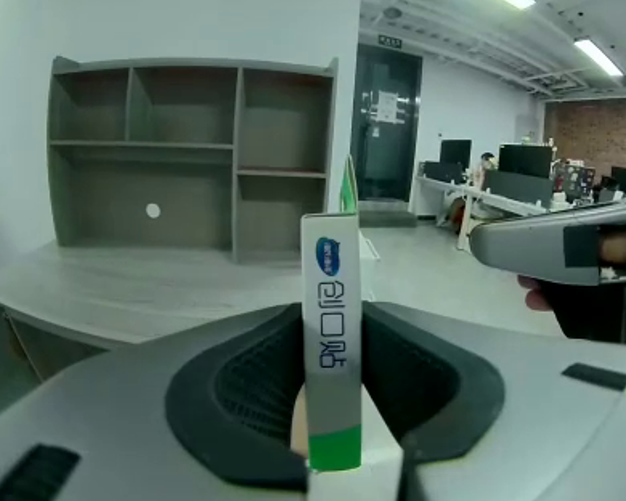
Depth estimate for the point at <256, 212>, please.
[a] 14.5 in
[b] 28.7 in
b
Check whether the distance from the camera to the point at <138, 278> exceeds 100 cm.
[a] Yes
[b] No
b
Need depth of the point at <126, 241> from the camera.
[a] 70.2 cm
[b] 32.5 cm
a
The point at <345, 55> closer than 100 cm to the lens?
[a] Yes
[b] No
a
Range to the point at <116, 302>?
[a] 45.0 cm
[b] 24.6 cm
a
